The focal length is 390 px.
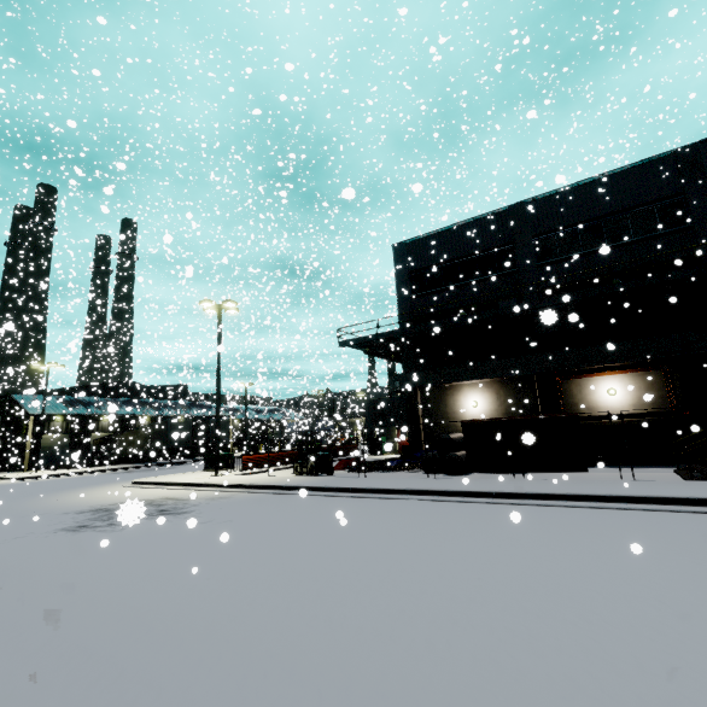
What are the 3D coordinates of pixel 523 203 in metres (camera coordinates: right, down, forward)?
(10.18, -9.01, 22.94)

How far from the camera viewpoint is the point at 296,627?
4453 millimetres

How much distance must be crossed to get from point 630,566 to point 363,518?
5867 mm

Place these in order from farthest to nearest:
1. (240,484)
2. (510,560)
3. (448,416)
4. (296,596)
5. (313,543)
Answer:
(448,416) → (240,484) → (313,543) → (510,560) → (296,596)

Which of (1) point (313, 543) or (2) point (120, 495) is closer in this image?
(1) point (313, 543)

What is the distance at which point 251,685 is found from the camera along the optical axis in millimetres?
3453

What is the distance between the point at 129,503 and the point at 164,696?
2.01 metres

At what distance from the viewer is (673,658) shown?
11.3ft

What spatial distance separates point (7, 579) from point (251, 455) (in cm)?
1756

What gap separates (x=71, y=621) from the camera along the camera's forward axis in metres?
4.99

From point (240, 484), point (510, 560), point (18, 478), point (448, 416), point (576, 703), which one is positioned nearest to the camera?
point (576, 703)

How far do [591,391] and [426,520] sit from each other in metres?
15.1

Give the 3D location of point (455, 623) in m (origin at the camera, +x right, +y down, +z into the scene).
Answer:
(1.14, 2.99, 4.32)

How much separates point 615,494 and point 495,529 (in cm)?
387

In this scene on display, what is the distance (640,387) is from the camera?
18820 mm

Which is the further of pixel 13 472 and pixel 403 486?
pixel 13 472

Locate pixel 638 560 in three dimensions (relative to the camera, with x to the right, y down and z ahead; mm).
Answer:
(4369, 3164, 5903)

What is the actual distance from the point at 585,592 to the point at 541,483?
801 cm

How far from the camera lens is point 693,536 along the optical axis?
691 centimetres

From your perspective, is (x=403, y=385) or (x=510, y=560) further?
(x=403, y=385)

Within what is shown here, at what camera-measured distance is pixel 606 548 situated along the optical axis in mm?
6546

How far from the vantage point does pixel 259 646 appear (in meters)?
4.11

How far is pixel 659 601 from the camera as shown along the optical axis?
15.0 ft
